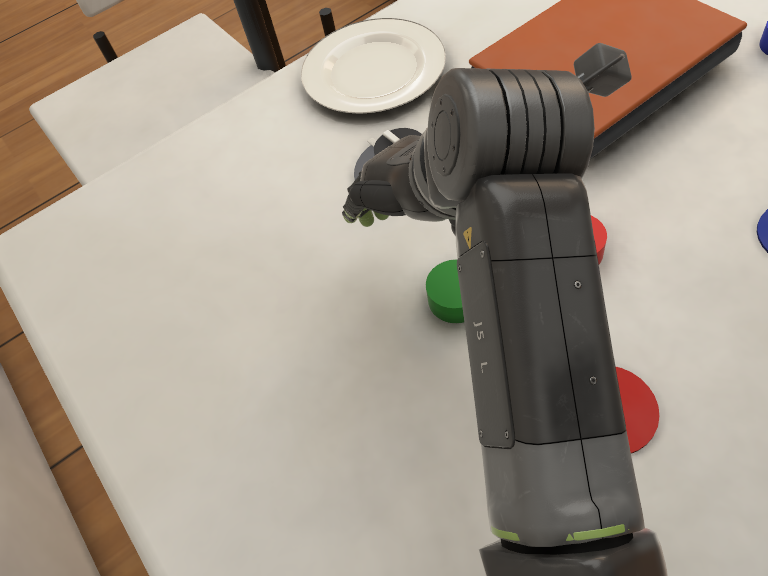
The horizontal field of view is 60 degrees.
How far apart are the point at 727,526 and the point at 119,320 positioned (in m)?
0.57

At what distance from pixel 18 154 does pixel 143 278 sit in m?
1.65

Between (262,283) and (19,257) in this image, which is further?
(19,257)

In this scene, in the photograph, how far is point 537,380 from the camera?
0.31 m

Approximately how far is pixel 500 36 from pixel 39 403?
1297 millimetres

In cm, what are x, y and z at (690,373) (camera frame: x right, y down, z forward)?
(25.5, 7.1, 55.8)

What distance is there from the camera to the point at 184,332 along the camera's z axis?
65.5cm

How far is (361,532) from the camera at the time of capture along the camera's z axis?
52.3 centimetres

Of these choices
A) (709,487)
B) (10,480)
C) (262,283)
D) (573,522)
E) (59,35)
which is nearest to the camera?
(573,522)

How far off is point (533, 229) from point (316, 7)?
217.4cm

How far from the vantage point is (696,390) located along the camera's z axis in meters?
0.55

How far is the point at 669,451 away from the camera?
1.721 feet

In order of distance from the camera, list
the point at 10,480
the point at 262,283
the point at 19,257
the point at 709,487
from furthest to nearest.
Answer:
the point at 10,480, the point at 19,257, the point at 262,283, the point at 709,487

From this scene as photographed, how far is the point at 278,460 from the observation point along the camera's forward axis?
1.859ft

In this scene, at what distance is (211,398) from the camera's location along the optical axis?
1.999ft

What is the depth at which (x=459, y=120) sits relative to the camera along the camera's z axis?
1.084 feet

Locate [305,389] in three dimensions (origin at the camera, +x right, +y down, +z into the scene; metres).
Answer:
(-0.070, 0.091, 0.601)

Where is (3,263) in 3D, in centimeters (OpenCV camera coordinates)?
(-42.2, -2.7, 74.3)

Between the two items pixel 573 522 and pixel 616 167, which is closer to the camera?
pixel 573 522

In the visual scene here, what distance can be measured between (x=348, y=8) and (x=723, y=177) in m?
1.83

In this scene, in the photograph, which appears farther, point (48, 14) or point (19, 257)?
point (48, 14)

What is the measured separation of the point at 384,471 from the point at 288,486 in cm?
8.0

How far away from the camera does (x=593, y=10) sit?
2.498 feet
